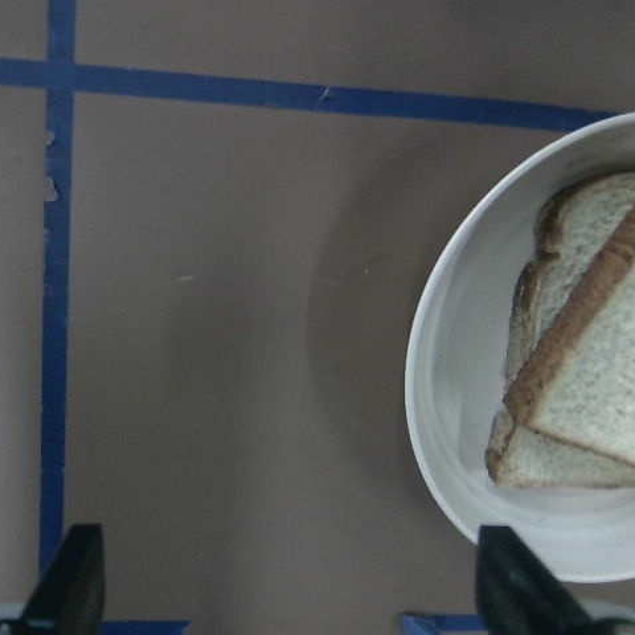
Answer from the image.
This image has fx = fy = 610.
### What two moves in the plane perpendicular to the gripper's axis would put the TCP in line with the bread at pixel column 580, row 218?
Right by 12.3cm, then up by 8.8cm

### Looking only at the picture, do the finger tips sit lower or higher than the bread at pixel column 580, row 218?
Lower

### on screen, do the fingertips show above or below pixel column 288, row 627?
Above

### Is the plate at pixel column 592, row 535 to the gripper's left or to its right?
Right

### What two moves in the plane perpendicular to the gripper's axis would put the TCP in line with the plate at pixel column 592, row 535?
Right by 15.0cm, then down by 5.5cm

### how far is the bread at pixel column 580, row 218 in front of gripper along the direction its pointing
Roughly 9.4cm

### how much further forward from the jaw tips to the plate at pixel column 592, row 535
Roughly 11.8cm

